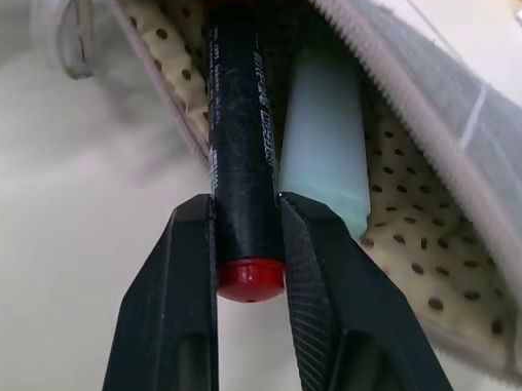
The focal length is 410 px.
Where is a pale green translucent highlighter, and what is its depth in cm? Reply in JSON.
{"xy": [322, 152], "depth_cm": 12.3}
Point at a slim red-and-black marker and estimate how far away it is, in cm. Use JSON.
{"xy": [241, 172], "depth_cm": 9.9}
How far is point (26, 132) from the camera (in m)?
0.148
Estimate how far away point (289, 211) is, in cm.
8.8
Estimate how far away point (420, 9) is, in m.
0.274
